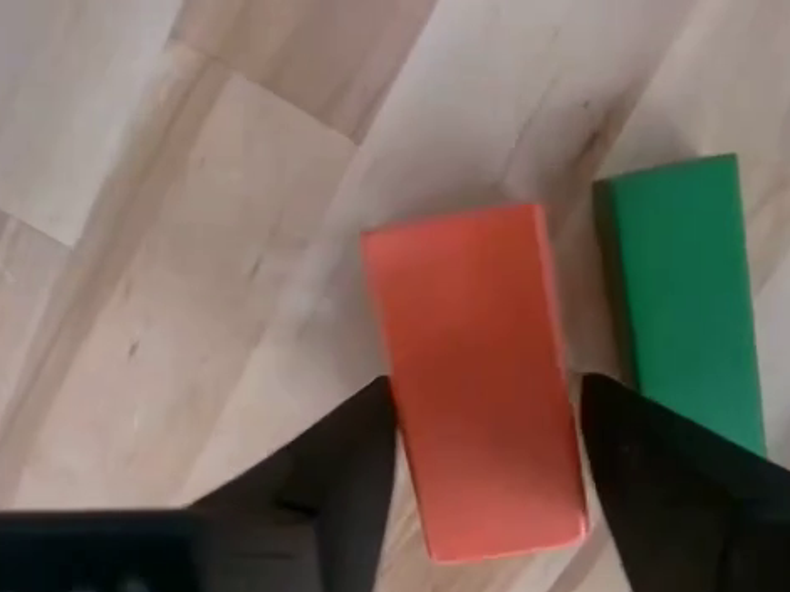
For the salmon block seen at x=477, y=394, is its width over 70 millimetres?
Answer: no
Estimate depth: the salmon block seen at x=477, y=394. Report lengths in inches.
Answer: About 4 inches from the camera.
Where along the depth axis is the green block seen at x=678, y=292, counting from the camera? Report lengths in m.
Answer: That's 0.10 metres.
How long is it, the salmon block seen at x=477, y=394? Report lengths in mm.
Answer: It's 61 millimetres long.
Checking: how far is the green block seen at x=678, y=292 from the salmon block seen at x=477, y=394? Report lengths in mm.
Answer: About 45 millimetres, straight-line.
